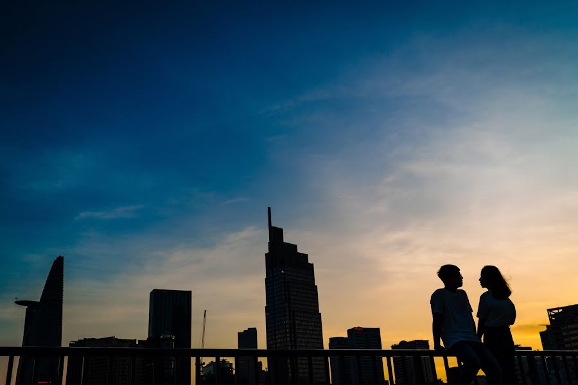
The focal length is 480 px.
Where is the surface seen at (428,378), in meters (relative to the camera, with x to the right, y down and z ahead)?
(2.36, 3.17, 8.07)

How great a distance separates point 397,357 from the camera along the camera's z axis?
27.2 ft

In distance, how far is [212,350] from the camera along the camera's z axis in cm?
672

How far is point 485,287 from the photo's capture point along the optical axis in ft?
24.0

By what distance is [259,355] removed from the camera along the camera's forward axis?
22.7 ft

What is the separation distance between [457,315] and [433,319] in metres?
0.34

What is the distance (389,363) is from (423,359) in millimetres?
587

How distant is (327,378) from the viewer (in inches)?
294

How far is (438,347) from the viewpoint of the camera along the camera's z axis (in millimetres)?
6992

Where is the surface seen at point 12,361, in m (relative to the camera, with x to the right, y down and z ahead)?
(-3.28, 2.01, 5.63)

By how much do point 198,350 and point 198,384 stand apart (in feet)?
1.91

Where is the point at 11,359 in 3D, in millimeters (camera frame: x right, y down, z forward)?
(-3296, 1982, 5652)

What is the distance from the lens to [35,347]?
5582mm

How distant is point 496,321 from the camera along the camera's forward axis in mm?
7160

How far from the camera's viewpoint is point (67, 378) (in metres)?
5.81

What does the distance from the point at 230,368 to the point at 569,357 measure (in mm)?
7358
